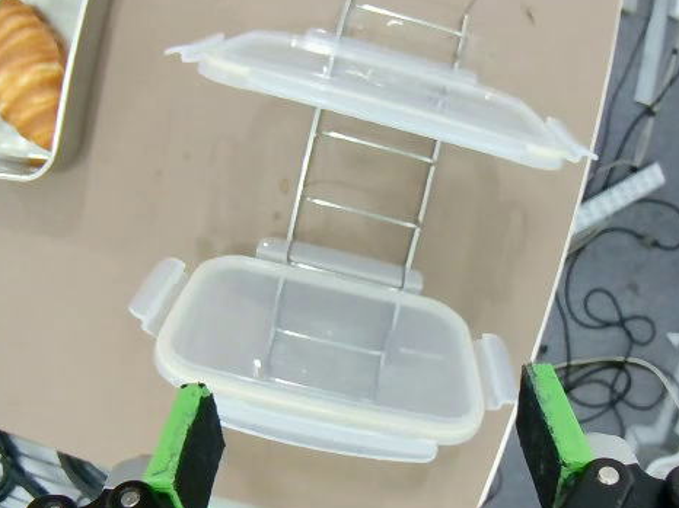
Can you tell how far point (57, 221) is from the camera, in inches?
16 in
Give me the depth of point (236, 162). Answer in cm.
39 cm
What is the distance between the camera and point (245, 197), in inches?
15 in
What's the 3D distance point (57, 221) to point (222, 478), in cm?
26 cm
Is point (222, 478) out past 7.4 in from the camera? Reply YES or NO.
YES
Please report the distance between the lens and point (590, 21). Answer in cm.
36 cm
